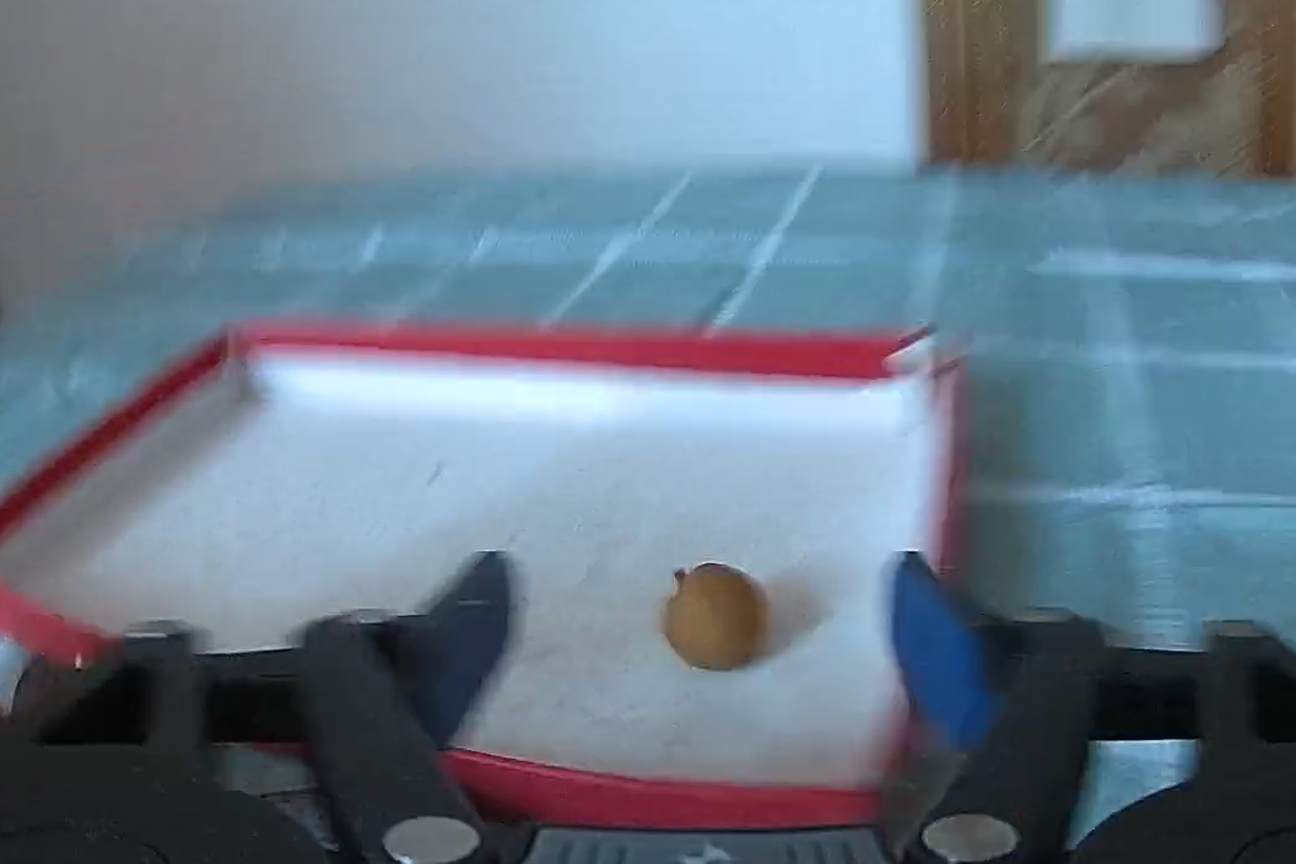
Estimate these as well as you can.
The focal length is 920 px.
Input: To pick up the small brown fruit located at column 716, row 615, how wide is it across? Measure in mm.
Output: roughly 27 mm
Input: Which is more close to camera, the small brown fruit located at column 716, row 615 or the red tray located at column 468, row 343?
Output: It's the small brown fruit.
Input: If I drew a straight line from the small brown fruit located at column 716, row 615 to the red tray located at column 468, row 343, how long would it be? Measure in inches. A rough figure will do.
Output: About 7 in apart.
